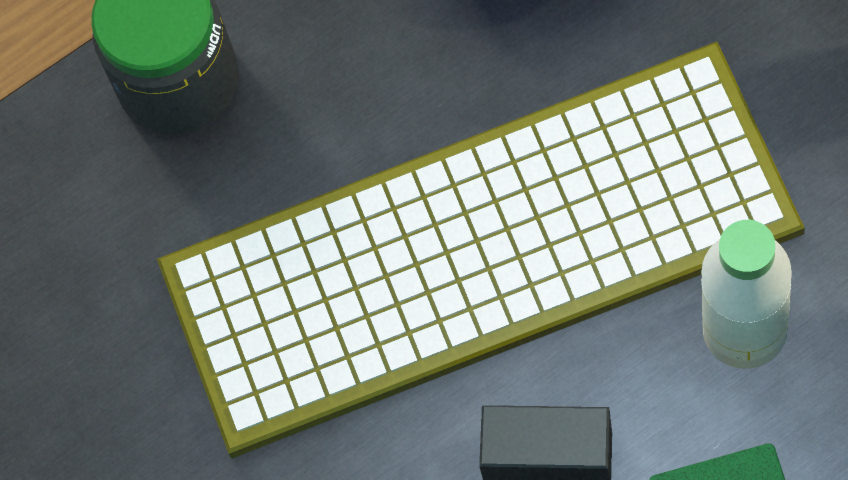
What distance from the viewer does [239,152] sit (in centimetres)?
173.2

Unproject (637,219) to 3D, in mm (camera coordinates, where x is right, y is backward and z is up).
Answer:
(124, -1673, 12)

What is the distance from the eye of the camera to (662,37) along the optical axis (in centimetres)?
173.2

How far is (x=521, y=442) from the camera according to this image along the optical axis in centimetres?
159.5

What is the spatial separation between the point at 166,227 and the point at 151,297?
0.148 ft

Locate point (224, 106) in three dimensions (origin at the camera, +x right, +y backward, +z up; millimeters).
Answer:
(-120, -1732, 81)

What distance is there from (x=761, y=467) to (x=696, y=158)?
0.649ft

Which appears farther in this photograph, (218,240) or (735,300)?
(218,240)

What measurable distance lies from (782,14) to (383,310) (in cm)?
30.4

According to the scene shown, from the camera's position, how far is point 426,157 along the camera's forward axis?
1.703m

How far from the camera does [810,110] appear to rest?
1.706m

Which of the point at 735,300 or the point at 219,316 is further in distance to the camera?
the point at 219,316

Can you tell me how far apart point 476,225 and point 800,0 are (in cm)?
24.4

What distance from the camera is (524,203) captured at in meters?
1.684

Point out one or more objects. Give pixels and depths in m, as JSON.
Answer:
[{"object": "keyboard", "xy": [473, 248], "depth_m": 1.676}, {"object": "block", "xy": [545, 443], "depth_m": 1.594}]

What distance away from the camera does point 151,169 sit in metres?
1.733

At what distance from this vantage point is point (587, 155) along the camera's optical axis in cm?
169.1
